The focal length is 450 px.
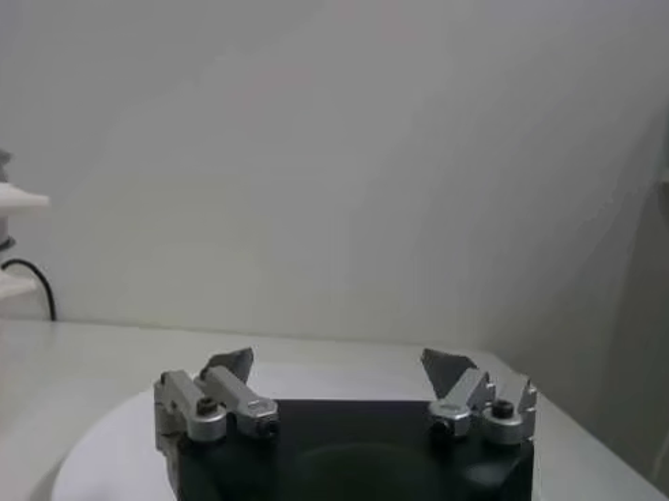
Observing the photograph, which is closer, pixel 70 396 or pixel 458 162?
pixel 70 396

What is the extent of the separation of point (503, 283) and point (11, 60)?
0.737 m

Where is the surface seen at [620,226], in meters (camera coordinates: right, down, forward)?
(0.410, -0.034, 0.652)

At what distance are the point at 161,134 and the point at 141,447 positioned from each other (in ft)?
1.356

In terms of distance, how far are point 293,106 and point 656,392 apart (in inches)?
27.27

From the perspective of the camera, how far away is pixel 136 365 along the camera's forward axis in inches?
19.55

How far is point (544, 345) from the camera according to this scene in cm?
67.2

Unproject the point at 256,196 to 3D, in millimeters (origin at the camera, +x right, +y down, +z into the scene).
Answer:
(-107, -73, 607)

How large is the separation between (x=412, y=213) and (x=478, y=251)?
112mm

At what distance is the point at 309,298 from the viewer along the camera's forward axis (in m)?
0.634

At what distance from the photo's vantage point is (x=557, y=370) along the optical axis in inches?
26.80

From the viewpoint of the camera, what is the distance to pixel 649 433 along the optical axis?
0.708 metres

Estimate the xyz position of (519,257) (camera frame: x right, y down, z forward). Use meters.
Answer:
(0.264, 0.011, 0.648)

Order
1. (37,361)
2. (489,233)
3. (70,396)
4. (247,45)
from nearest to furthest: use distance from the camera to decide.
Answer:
(70,396) < (37,361) < (247,45) < (489,233)

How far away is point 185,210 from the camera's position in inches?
23.73

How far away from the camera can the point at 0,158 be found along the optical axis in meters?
0.314

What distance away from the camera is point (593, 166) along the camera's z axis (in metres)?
0.634

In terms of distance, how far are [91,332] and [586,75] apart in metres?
0.747

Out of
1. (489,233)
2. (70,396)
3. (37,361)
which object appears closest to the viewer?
(70,396)

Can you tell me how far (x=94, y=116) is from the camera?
582 mm

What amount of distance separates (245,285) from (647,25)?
2.112ft

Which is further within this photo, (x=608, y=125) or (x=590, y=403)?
(x=590, y=403)

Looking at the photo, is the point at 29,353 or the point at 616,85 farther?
the point at 616,85
